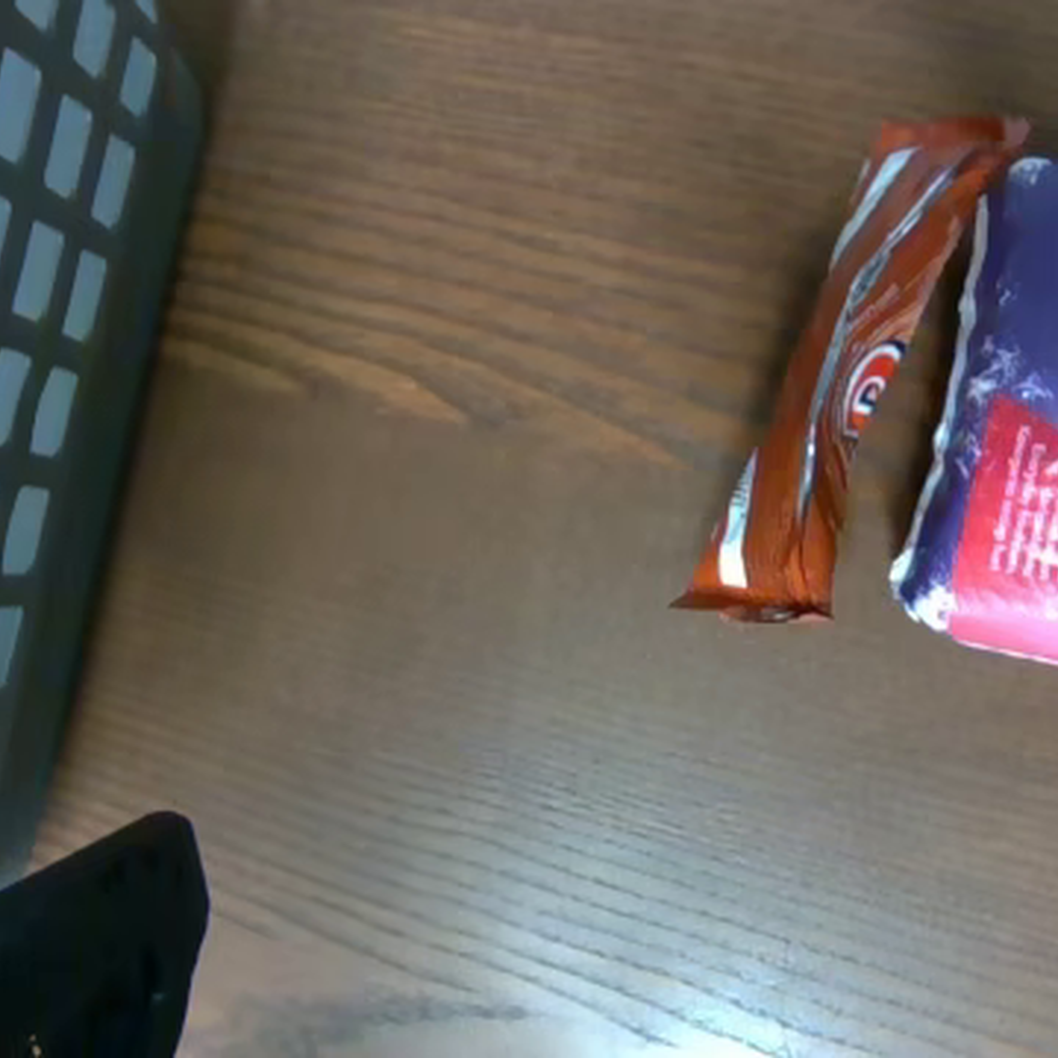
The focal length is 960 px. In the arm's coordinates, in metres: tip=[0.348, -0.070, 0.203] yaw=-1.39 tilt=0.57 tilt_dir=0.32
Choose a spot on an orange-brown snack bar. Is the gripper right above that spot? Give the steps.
Orange-brown snack bar: pixel (850, 371)
Where the gripper would land: (708, 711)
Offset right in the picture ≈ 0.045 m
Offset up in the picture ≈ 0.105 m
Picture right, in the arm's axes = (cos(yaw), sin(yaw)) = (cos(-1.39), sin(-1.39)) = (0.180, -0.984)
Picture up, in the arm's axes = (-sin(yaw), cos(yaw)) = (0.984, 0.180)
Move = offset right × picture right + offset up × picture up = 0.045 × (0.180, -0.984) + 0.105 × (0.984, 0.180) = (0.111, -0.025) m
Goal = tip + move = (0.348, -0.070) + (0.111, -0.025) = (0.459, -0.095) m
Length of the move = √(0.111² + (-0.025)²) = 0.114 m
Lined up (within 0.02 m)? 0.114 ≥ 0.02, so no
